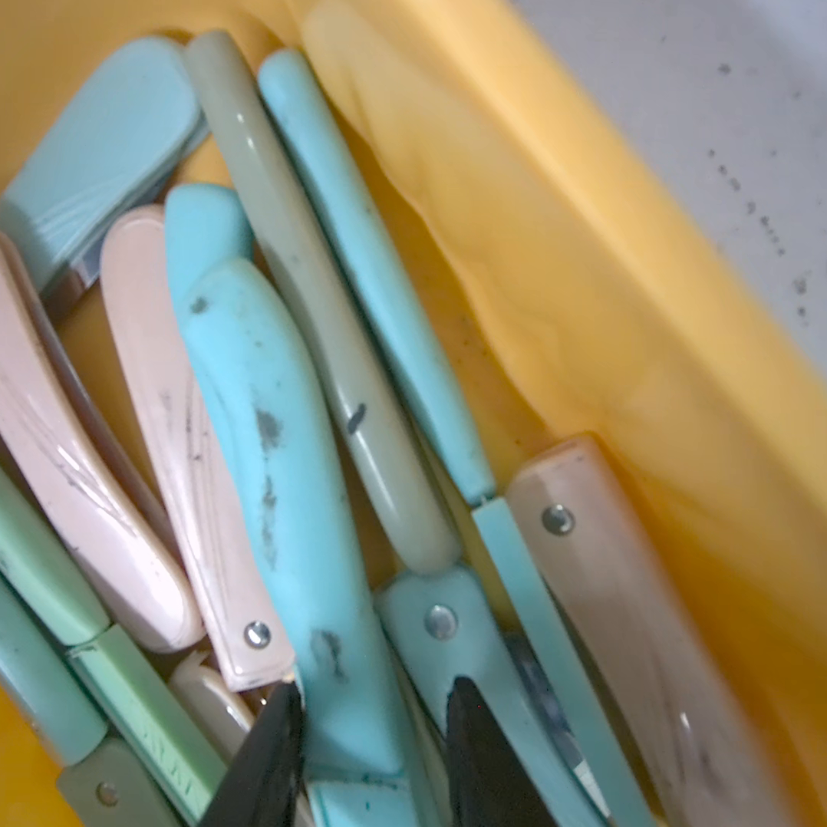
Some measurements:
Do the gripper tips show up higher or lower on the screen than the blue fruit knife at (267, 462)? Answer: In the frame, the gripper tips appear lower than the blue fruit knife at (267, 462).
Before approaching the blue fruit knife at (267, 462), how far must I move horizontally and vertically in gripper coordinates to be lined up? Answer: The sideways and vertical offset from the gripper's axis to the blue fruit knife at (267, 462) is 0.7 in to the left and 1.7 in up.
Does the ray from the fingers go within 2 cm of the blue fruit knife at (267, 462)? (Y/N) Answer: N
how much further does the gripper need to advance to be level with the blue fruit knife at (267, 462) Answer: The blue fruit knife at (267, 462) is 0.4 in ahead.
